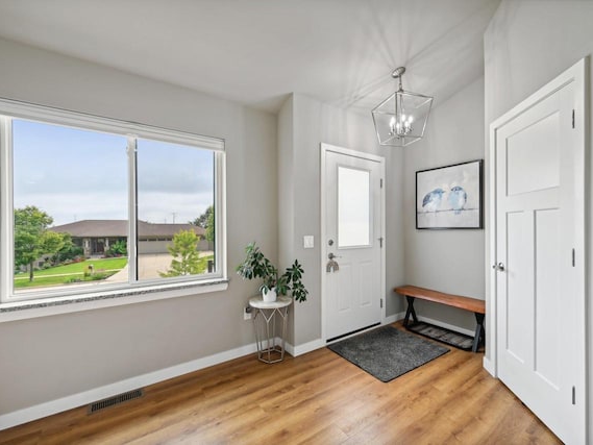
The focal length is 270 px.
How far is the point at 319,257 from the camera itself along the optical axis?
113 inches

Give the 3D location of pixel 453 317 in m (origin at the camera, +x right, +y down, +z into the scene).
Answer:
(1.87, 1.12, 3.24)

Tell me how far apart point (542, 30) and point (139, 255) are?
3.25 metres

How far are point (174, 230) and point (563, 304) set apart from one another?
9.18 ft

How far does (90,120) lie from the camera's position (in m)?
2.03

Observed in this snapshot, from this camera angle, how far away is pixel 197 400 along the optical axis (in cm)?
203

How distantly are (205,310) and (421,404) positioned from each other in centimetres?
188

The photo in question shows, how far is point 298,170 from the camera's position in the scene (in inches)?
107

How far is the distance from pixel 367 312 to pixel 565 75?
269 cm

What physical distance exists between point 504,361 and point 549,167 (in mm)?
1508

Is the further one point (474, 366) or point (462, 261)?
point (462, 261)

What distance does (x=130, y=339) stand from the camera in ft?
7.06

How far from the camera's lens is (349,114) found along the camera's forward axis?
315cm

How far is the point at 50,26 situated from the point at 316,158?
7.07ft

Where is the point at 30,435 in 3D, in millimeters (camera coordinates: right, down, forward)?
(-1654, 1322, 1705)

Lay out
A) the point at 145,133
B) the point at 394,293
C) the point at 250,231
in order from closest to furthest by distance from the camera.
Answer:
the point at 145,133 < the point at 250,231 < the point at 394,293

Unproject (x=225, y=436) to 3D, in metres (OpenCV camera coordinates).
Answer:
(-0.44, 1.31, 1.68)

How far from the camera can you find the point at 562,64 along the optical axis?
1.54 metres

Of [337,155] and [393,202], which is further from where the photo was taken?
[393,202]

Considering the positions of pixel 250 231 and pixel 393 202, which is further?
pixel 393 202

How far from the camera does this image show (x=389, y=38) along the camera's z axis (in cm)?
221

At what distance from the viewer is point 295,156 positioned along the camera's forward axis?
106 inches

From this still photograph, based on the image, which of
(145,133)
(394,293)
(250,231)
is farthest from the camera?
(394,293)
